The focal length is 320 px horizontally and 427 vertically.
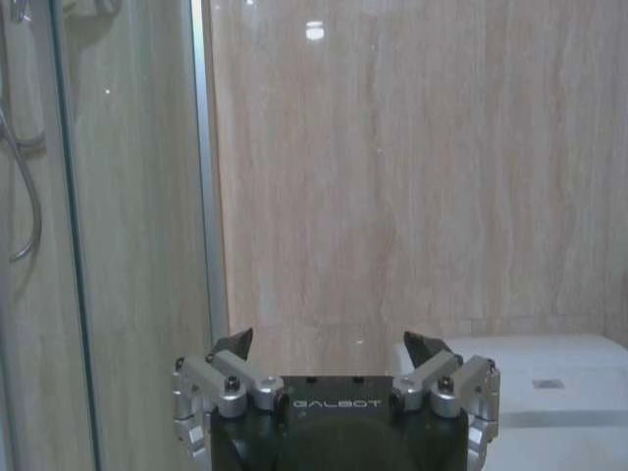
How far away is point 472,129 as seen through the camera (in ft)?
2.234

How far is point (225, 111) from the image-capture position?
715 mm

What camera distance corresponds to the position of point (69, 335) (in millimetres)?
745

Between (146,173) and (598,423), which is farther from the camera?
(146,173)

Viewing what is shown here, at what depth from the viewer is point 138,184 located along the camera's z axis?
0.692 meters

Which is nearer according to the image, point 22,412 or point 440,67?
point 440,67

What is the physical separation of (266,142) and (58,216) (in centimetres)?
50.3

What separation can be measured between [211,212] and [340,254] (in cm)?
30.0

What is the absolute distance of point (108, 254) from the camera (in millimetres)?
690

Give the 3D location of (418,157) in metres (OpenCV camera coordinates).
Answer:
(0.218, -0.134, 0.692)

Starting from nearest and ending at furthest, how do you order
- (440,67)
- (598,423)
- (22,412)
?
(598,423) < (440,67) < (22,412)

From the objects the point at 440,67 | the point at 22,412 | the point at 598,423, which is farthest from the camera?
the point at 22,412

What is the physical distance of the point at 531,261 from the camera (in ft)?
2.291

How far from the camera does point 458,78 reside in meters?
0.674

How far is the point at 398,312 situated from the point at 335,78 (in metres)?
0.418

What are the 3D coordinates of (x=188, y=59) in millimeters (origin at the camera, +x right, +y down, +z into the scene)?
(-282, -291, 678)

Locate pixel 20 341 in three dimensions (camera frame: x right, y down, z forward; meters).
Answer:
(-0.726, 0.188, 0.757)

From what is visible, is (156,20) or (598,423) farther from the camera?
(156,20)

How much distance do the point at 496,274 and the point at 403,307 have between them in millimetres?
212

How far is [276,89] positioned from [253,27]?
11.4cm

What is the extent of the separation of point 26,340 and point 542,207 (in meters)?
1.222

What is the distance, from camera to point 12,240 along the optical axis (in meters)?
0.736

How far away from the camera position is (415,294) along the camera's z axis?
0.718 m
